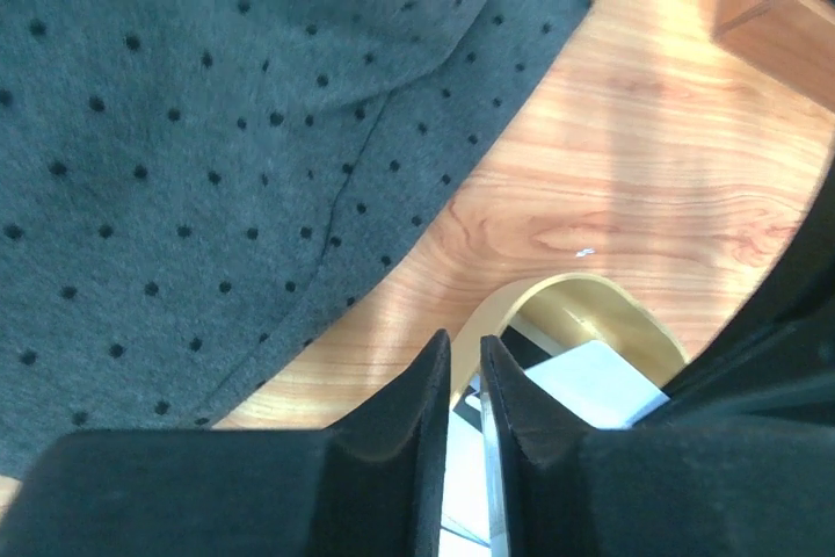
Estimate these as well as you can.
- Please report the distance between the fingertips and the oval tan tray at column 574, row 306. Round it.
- About 9 centimeters.
